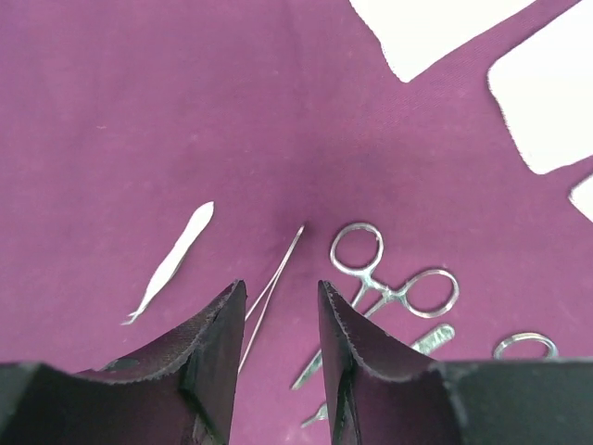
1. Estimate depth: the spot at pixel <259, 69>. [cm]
approximately 14cm
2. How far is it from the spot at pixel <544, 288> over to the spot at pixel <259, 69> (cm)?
approximately 15cm
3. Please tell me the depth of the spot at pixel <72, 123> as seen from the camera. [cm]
approximately 17cm
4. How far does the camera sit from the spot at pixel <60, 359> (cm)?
approximately 26cm
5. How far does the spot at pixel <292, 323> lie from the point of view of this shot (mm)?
approximately 199mm
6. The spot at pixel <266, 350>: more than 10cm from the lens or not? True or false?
true
